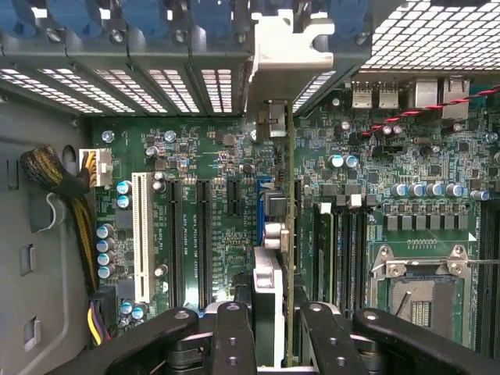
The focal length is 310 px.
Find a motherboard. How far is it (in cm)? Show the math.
Location: (389, 198)
Edges: (95, 203), (480, 221)
Span in the image = √((480 − 95)² + (221 − 203)²) = 385 px
True span ≈ 27.5 cm
Distance from the camera = focal length × true span ÷ span in the image = 310 × 27.5 ÷ 385 = 22.1 cm
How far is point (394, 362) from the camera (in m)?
0.092
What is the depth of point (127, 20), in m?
0.091
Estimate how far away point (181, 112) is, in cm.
19.6
